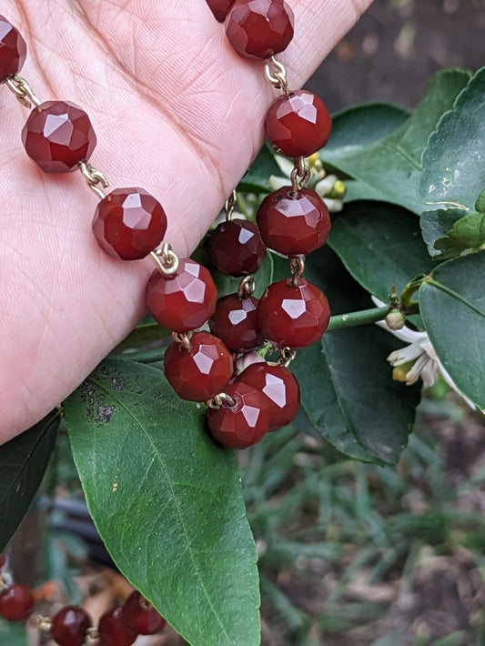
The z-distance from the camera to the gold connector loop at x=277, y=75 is 22.8 cm.
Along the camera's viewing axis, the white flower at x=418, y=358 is 23.3 cm out.
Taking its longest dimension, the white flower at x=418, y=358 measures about 3.1 cm.
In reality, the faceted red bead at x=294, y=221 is 1.4 cm wide.
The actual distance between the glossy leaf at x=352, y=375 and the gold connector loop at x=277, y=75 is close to 6.8 cm.
